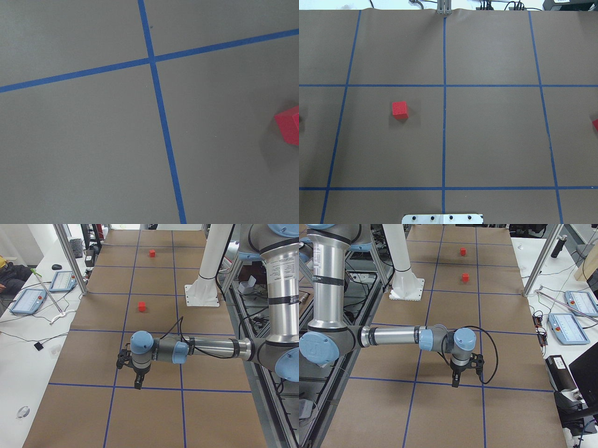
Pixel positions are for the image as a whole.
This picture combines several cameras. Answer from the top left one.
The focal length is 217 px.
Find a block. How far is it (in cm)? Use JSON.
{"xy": [288, 125], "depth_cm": 32.7}
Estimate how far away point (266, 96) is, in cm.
35.8
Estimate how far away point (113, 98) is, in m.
0.366
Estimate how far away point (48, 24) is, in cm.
37.1
